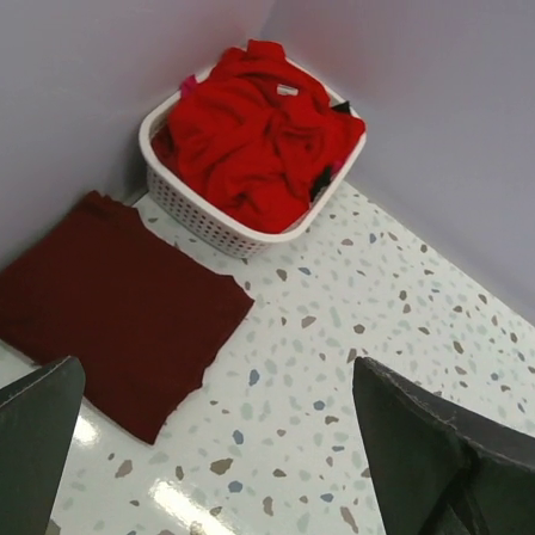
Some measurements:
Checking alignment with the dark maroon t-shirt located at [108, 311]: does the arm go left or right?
left
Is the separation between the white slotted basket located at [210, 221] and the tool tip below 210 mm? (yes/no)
No
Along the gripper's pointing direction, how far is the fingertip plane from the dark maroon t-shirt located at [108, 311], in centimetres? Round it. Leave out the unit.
24
